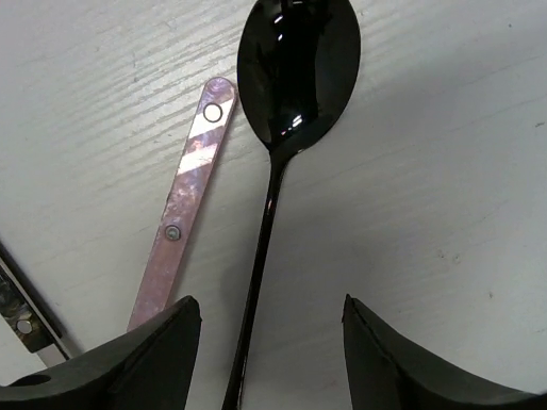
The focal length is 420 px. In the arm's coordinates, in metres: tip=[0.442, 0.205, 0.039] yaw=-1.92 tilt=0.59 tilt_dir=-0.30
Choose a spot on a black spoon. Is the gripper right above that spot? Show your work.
Black spoon: at (299, 48)
Spot straight below the gripper: (275, 285)
Error right in the picture ≈ 0.008 m
Error up in the picture ≈ 0.085 m
Picture right, in the arm's axes = (cos(yaw), sin(yaw)) = (cos(-1.92), sin(-1.92)) = (-0.342, -0.940)
Picture up, in the arm's axes = (-sin(yaw), cos(yaw)) = (0.940, -0.342)
Move = error right * picture right + error up * picture up = 0.008 * (-0.342, -0.940) + 0.085 * (0.940, -0.342) = (0.077, -0.037) m
Target = tip + move = (0.442, 0.205) + (0.077, -0.037) = (0.519, 0.168) m
Distance to move = sqrt(0.077^2 + (-0.037)^2) = 0.085 m
Lined up (within 0.02 m)? 0.085 >= 0.02, so no
